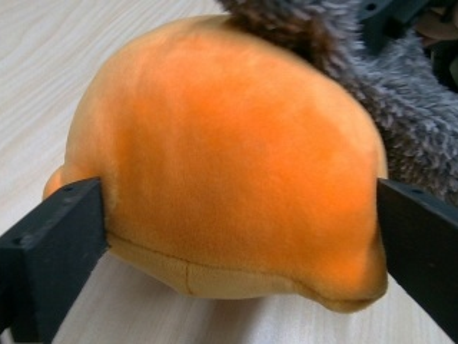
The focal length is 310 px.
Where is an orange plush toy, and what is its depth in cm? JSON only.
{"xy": [226, 142], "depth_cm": 7.5}
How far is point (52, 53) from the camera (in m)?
0.258
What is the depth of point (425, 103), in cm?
10.5
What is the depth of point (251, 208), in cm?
7.5
